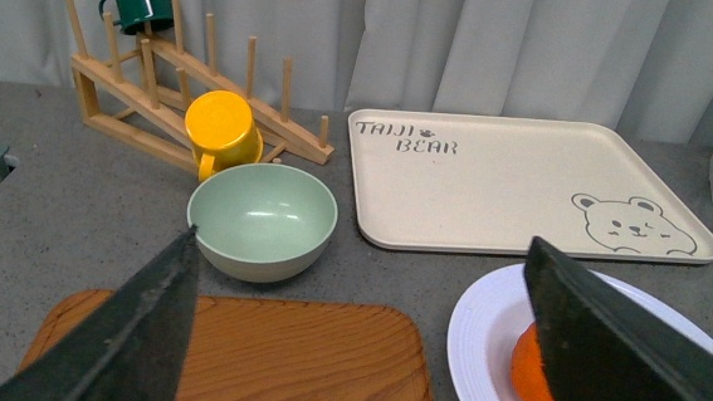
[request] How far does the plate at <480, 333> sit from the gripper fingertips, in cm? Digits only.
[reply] 34
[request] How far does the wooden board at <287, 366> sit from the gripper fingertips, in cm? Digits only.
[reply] 31
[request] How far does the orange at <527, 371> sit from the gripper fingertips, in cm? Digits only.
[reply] 32
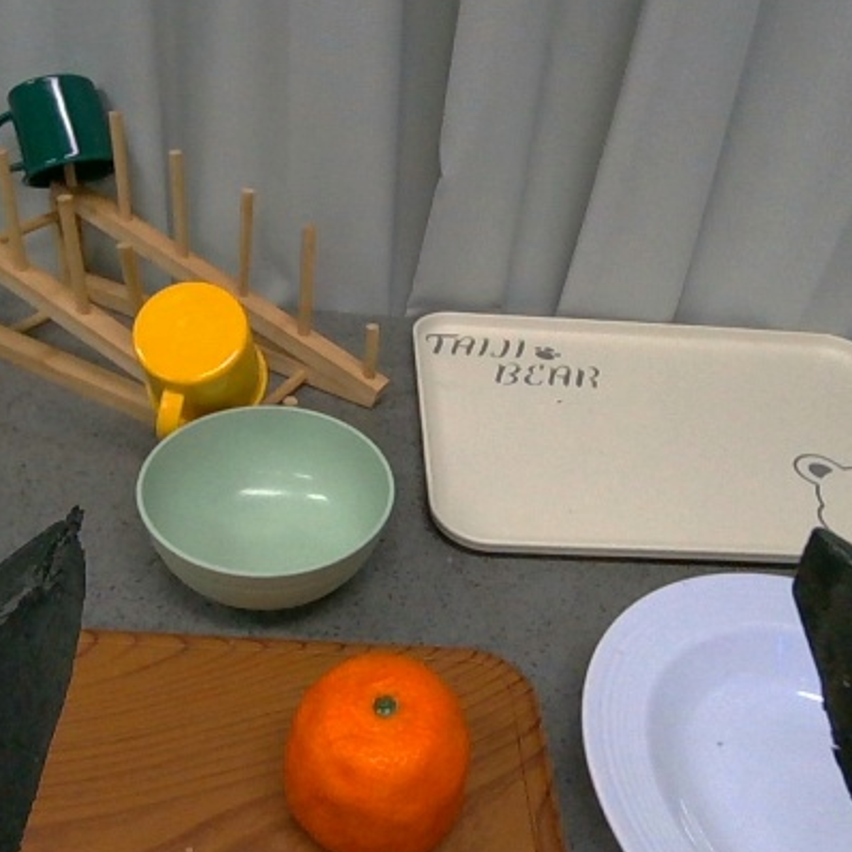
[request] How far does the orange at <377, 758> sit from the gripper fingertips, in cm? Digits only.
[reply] 23
